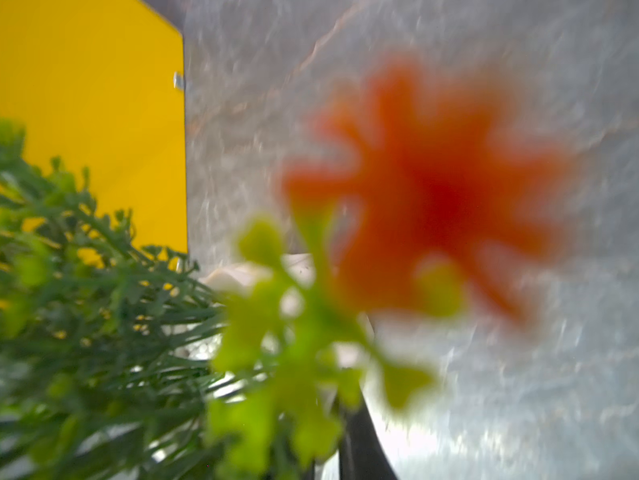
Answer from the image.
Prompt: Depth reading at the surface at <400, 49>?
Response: 148 millimetres.

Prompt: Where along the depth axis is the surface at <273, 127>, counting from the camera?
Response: 176 millimetres.

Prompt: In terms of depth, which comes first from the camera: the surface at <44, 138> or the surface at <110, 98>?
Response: The surface at <44, 138>.

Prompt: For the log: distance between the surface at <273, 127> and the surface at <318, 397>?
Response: 151 millimetres.

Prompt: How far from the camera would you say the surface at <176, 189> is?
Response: 197 millimetres.

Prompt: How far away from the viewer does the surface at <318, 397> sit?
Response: 80 millimetres.

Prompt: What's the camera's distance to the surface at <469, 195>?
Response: 137 millimetres.

